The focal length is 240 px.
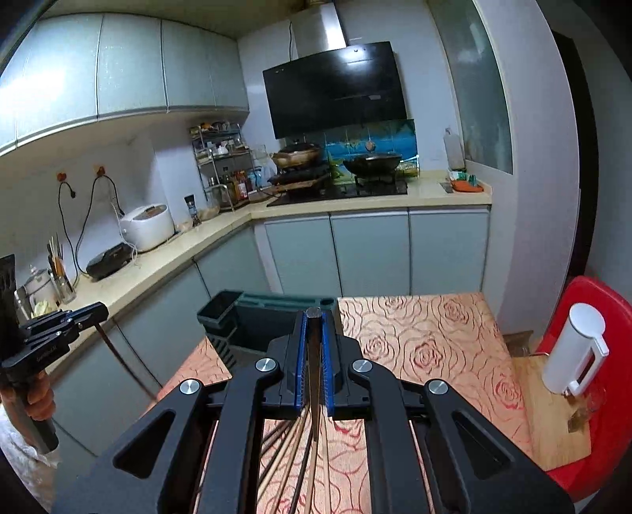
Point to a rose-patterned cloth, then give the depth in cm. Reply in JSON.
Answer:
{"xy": [419, 336], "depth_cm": 42.4}

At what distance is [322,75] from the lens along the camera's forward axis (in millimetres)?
1166

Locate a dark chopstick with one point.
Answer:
(314, 380)

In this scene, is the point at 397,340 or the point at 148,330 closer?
the point at 397,340

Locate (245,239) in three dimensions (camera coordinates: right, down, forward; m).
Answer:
(-0.364, -0.107, 1.246)

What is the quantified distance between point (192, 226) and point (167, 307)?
2.016ft

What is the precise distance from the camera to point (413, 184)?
1.202m

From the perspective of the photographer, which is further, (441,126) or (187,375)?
(441,126)

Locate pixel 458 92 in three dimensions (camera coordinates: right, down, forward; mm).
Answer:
(839, -968, 976)

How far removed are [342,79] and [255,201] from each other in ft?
3.135

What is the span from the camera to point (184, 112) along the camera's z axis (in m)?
1.018

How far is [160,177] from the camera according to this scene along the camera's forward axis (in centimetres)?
110.1

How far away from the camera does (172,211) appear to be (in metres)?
1.185

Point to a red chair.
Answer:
(611,323)

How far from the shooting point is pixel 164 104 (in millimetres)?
868

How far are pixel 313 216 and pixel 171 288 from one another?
0.715m

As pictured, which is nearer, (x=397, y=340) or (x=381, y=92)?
(x=397, y=340)

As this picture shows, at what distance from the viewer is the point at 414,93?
45.03 inches

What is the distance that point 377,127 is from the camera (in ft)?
4.367

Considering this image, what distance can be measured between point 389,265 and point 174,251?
980 mm
